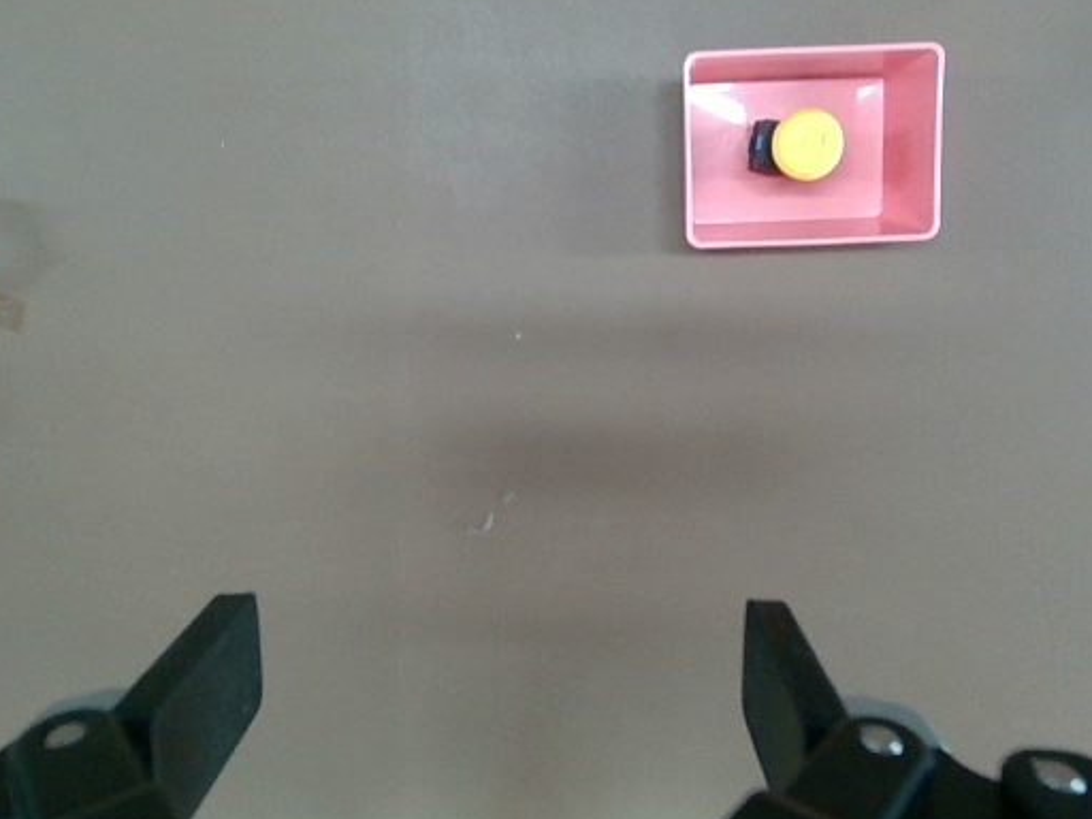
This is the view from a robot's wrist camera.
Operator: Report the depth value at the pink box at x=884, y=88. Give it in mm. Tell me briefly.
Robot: The camera is separated from the pink box at x=884, y=88 by 519mm.
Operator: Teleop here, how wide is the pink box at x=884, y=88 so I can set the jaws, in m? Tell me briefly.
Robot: The width across the pink box at x=884, y=88 works out to 0.150m.
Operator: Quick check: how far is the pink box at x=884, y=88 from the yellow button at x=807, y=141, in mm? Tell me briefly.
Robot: The Euclidean distance from the pink box at x=884, y=88 to the yellow button at x=807, y=141 measures 110mm.
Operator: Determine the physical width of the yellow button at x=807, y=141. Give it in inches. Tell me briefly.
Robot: A grasp on the yellow button at x=807, y=141 requires a jaw opening of about 1.5in.
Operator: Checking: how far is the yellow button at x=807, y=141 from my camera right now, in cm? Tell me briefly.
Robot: The yellow button at x=807, y=141 has a depth from the camera of 45.0cm.
